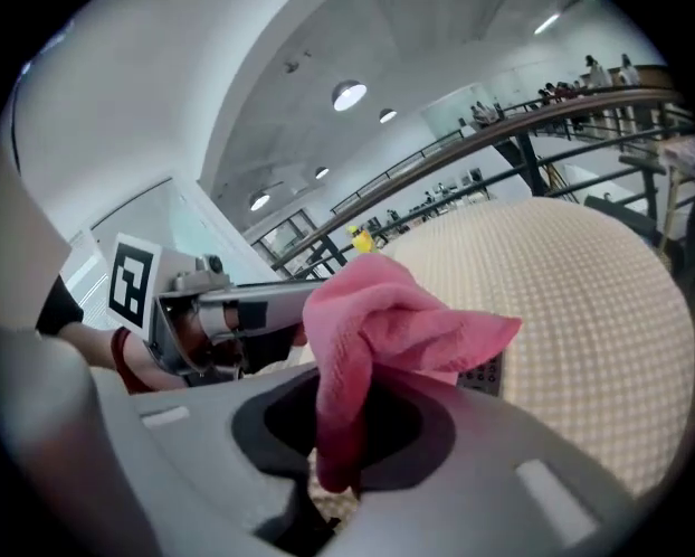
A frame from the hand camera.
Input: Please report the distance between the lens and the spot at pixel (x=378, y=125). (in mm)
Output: About 4796 mm.
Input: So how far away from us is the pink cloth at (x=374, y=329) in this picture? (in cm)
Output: I'd estimate 7.6 cm.
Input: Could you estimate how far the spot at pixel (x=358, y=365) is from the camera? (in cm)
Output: 7.2 cm.
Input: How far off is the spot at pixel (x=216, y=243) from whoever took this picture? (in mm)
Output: About 1448 mm.
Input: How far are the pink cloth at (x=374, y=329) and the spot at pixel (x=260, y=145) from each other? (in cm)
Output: I get 545.4 cm.
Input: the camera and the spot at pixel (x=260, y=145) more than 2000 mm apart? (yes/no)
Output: yes
